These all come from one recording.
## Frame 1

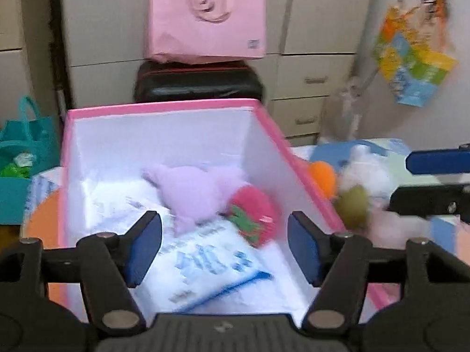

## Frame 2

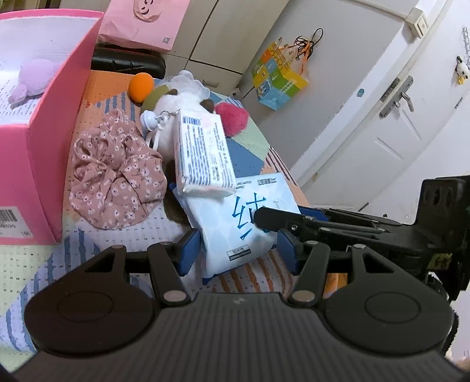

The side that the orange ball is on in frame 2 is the left.
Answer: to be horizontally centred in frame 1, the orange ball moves left.
